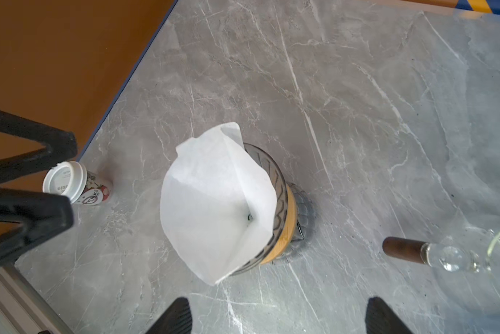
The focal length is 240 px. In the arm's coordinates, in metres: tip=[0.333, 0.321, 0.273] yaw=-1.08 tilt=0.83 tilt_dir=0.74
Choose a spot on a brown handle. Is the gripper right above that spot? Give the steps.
Brown handle: at (406, 248)
Spot straight below the gripper: (330, 274)
Offset right in the picture ≈ 0.086 m
Offset up in the picture ≈ 0.027 m
Picture right, in the arm's axes = (cos(yaw), sin(yaw)) = (cos(-1.08), sin(-1.08)) = (0.471, -0.882)
Picture up, in the arm's axes = (-sin(yaw), cos(yaw)) = (0.882, 0.471)
Move = offset right × picture right + offset up × picture up = 0.086 × (0.471, -0.882) + 0.027 × (0.882, 0.471) = (0.064, -0.063) m
Target = tip + move = (0.333, 0.321) + (0.064, -0.063) = (0.397, 0.258) m
Length of the move = √(0.064² + (-0.063)²) = 0.090 m
Lined up (within 0.02 m)? 0.090 ≥ 0.02, so no
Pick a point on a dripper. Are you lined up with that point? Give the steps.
Dripper: at (283, 201)
Spot straight below the gripper: (330, 274)
Offset right in the picture ≈ -0.020 m
Offset up in the picture ≈ 0.060 m
Picture right, in the arm's axes = (cos(yaw), sin(yaw)) = (cos(-1.08), sin(-1.08)) = (0.471, -0.882)
Picture up, in the arm's axes = (-sin(yaw), cos(yaw)) = (0.882, 0.471)
Move = offset right × picture right + offset up × picture up = -0.020 × (0.471, -0.882) + 0.060 × (0.882, 0.471) = (0.044, 0.046) m
Target = tip + move = (0.333, 0.321) + (0.044, 0.046) = (0.377, 0.367) m
Length of the move = √(0.044² + 0.046²) = 0.064 m
Lined up (within 0.02 m)? 0.064 ≥ 0.02, so no
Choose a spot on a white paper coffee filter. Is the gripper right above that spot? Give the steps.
White paper coffee filter: at (213, 205)
Spot straight below the gripper: (330, 274)
Offset right in the picture ≈ -0.094 m
Offset up in the picture ≈ 0.065 m
Picture right, in the arm's axes = (cos(yaw), sin(yaw)) = (cos(-1.08), sin(-1.08)) = (0.471, -0.882)
Picture up, in the arm's axes = (-sin(yaw), cos(yaw)) = (0.882, 0.471)
Move = offset right × picture right + offset up × picture up = -0.094 × (0.471, -0.882) + 0.065 × (0.882, 0.471) = (0.013, 0.114) m
Target = tip + move = (0.333, 0.321) + (0.013, 0.114) = (0.346, 0.435) m
Length of the move = √(0.013² + 0.114²) = 0.115 m
Lined up (within 0.02 m)? 0.115 ≥ 0.02, so no
